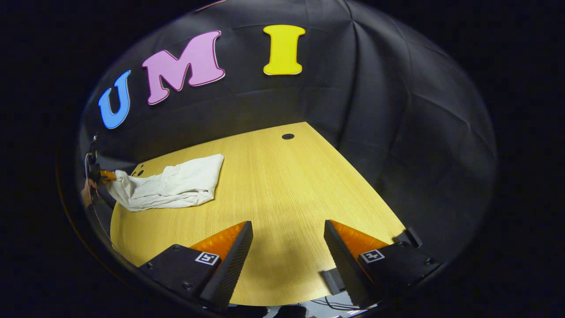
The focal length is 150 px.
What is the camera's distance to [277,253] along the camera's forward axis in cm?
22.9

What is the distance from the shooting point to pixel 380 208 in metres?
0.279

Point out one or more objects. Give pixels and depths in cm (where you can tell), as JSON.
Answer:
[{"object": "small dark bracket", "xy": [410, 236]}, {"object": "trousers", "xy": [169, 185], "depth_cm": 39.8}]

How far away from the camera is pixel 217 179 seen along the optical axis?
42.1 cm

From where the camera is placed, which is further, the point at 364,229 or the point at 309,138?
the point at 309,138

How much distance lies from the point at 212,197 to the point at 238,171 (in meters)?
0.140

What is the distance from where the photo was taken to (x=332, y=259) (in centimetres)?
20.3

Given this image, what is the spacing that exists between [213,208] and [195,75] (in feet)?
1.775

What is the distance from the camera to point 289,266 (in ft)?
0.658

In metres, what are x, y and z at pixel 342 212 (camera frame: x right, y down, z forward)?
(0.140, 0.132, 0.294)

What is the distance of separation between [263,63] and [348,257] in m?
0.636

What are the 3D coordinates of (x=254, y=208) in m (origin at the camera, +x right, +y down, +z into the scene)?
(-0.071, 0.130, 0.332)

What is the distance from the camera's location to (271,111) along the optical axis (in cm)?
63.6

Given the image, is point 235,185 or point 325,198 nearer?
point 325,198

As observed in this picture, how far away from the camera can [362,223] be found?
0.848ft

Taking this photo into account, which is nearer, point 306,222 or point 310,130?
point 306,222

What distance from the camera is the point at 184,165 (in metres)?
0.483

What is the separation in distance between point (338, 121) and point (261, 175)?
55.5cm
